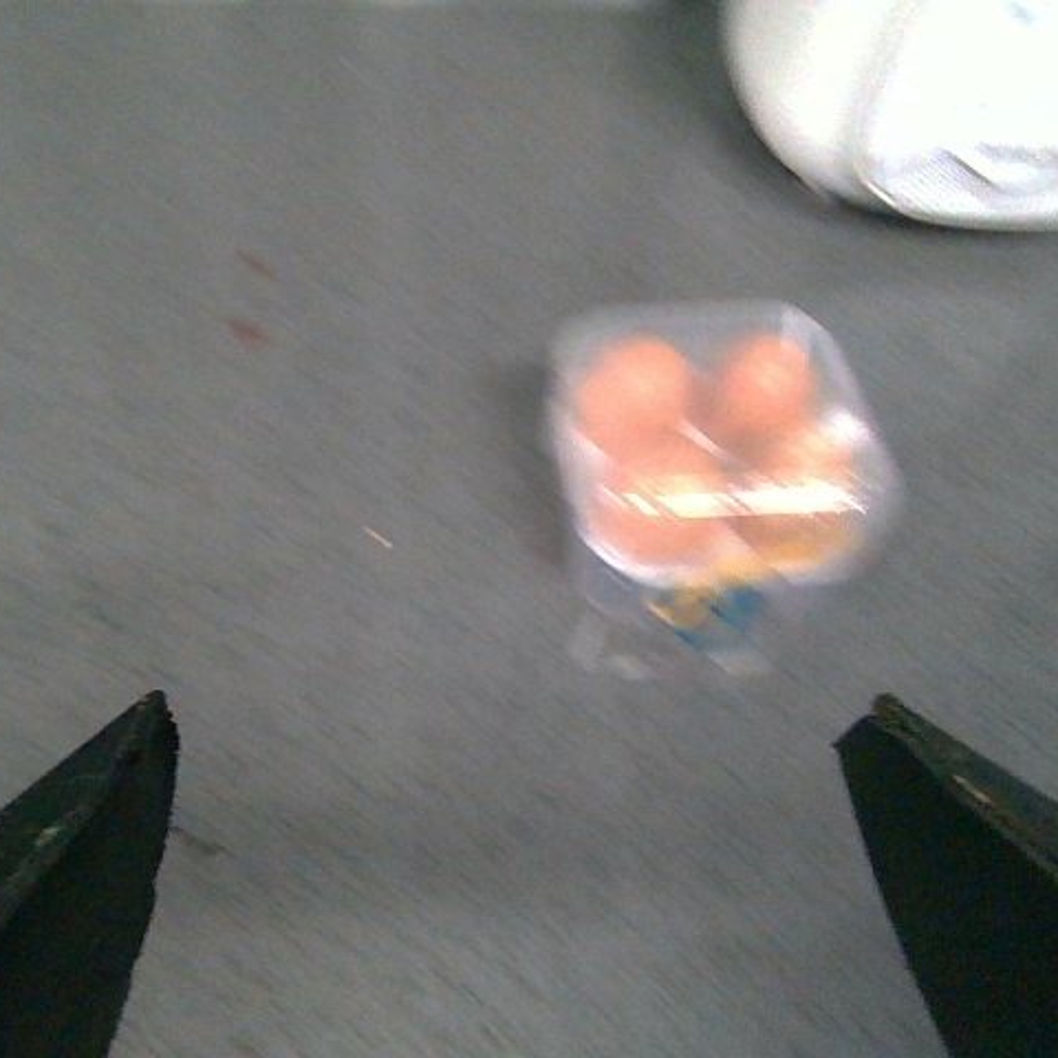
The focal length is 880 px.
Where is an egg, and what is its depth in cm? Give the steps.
Position in the image: (635, 391)
Opposite edges: (594, 366), (675, 427)
Size in the image = √((675 - 594)² + (427 - 366)²) = 101 px
Real size ≈ 3.5 cm
Depth = focal length · real size / size in the image = 880 · 3.5 / 101 = 30.5 cm
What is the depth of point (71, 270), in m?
0.42
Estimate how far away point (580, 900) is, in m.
0.26
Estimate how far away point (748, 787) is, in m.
0.28
